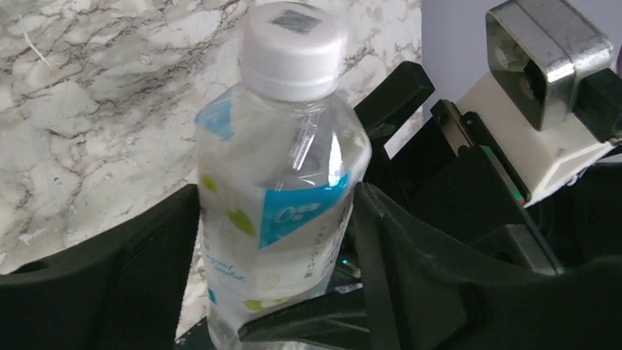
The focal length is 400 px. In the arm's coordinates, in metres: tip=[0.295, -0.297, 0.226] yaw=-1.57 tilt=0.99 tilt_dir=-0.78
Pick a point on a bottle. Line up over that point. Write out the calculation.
Bottle: pixel (279, 134)
Where the gripper would land: (276, 191)
Error right in the picture ≈ -0.013 m
Error up in the picture ≈ 0.026 m
Picture right, in the arm's axes = (cos(yaw), sin(yaw)) = (cos(-1.57), sin(-1.57)) = (0.001, -1.000)
Picture up, in the arm's axes = (-sin(yaw), cos(yaw)) = (1.000, 0.001)
Move = error right × picture right + error up × picture up = -0.013 × (0.001, -1.000) + 0.026 × (1.000, 0.001) = (0.026, 0.013) m
Goal = tip + move = (0.295, -0.297) + (0.026, 0.013) = (0.321, -0.284) m
Length of the move = √(0.026² + 0.013²) = 0.029 m
Lined up before moving (within 0.02 m)? 0.029 ≥ 0.02, so no
